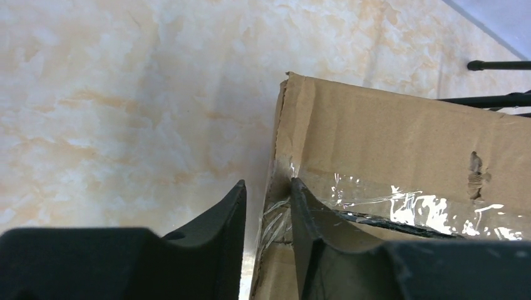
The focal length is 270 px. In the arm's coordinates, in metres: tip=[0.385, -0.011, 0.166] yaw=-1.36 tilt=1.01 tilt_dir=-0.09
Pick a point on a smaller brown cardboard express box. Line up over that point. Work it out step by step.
Smaller brown cardboard express box: pixel (436, 154)
Spot straight below the gripper: (209, 177)
Error right in the picture ≈ 0.112 m
Error up in the picture ≈ 0.019 m
Picture right, in the arm's axes = (cos(yaw), sin(yaw)) = (cos(-1.36), sin(-1.36)) = (0.209, -0.978)
Picture up, in the arm's axes = (-sin(yaw), cos(yaw)) = (0.978, 0.209)
Move = error right × picture right + error up × picture up = 0.112 × (0.209, -0.978) + 0.019 × (0.978, 0.209) = (0.042, -0.106) m
New position = tip + move = (0.385, -0.011) + (0.042, -0.106) = (0.427, -0.117) m
Length of the move = √(0.042² + (-0.106)²) = 0.114 m
Already lined up (within 0.02 m)? 0.114 ≥ 0.02, so no
